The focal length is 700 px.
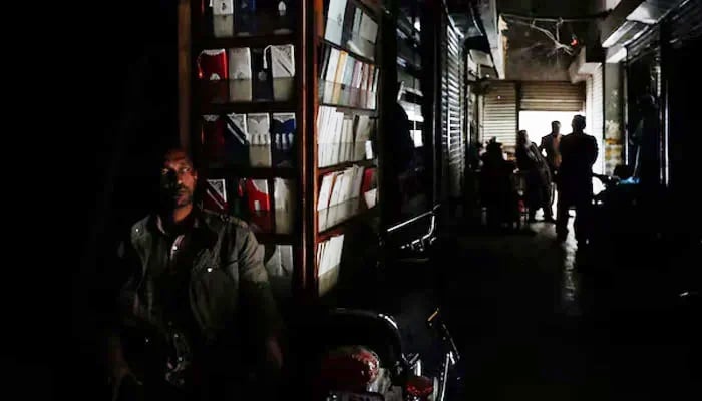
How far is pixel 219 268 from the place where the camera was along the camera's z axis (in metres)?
3.59

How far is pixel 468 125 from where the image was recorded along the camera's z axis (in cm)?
1677

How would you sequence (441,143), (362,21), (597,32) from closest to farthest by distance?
(362,21)
(441,143)
(597,32)

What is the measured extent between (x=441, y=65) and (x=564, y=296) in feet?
11.6

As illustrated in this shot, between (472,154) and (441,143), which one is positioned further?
(472,154)

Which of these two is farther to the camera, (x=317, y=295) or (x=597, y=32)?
(x=597, y=32)

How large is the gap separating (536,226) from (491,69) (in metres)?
8.20

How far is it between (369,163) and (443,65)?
5.04m

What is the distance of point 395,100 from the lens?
6.61 metres

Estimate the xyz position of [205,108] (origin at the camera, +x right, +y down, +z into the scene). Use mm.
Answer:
(-899, -566, 4293)

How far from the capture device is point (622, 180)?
10.5 meters

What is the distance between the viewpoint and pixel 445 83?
423 inches

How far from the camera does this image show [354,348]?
322 cm

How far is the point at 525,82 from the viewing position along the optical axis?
80.2 ft

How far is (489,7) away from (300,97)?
24.3 ft

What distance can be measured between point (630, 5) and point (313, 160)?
8413mm

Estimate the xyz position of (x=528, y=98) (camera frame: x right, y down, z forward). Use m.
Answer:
(6.27, -3.61, 24.67)

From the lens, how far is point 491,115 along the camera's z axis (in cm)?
2486

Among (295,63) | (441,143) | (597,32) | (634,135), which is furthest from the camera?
(597,32)

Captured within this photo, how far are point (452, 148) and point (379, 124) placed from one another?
626 centimetres

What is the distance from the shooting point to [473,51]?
16000 mm

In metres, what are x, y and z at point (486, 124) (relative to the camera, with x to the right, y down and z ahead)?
(4.84, -2.70, 24.83)
